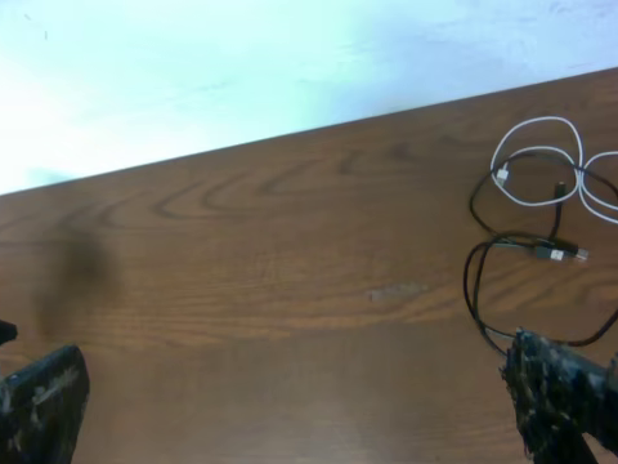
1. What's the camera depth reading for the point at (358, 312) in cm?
Roughly 58.6 centimetres.
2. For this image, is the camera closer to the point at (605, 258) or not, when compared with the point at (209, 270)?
Yes.
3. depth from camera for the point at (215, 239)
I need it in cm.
Roughly 68.4 centimetres.
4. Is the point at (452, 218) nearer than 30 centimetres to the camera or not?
No.
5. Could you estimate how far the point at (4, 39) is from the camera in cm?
Roughly 52.4 centimetres.
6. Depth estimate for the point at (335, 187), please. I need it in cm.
Roughly 67.9 centimetres.
